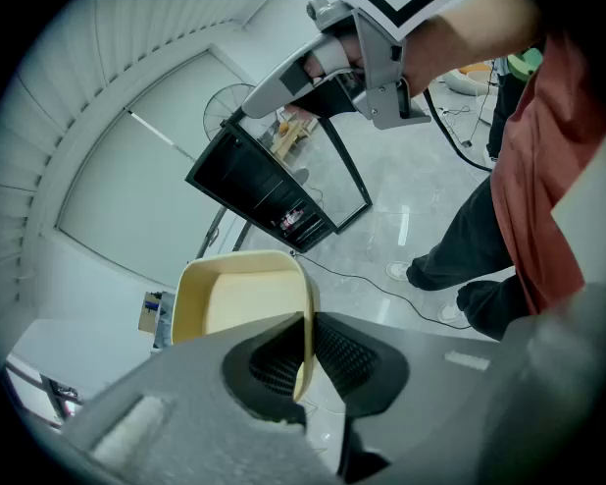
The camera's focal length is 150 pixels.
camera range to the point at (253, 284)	15.6 centimeters
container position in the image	(236, 298)
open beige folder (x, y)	Can't see any open beige folder
